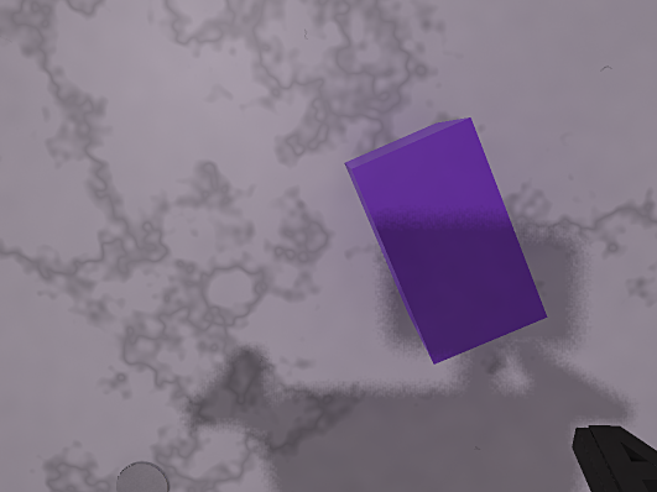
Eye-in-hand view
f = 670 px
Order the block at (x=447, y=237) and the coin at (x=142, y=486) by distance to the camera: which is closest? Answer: the block
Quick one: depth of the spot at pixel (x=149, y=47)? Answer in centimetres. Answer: 25.3 centimetres
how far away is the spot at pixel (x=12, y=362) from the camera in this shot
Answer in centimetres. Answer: 27.1 centimetres
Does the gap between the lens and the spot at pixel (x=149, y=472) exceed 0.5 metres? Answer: no
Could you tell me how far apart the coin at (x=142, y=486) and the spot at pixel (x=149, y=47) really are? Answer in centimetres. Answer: 17.7 centimetres
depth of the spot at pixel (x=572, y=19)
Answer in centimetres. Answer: 25.3 centimetres
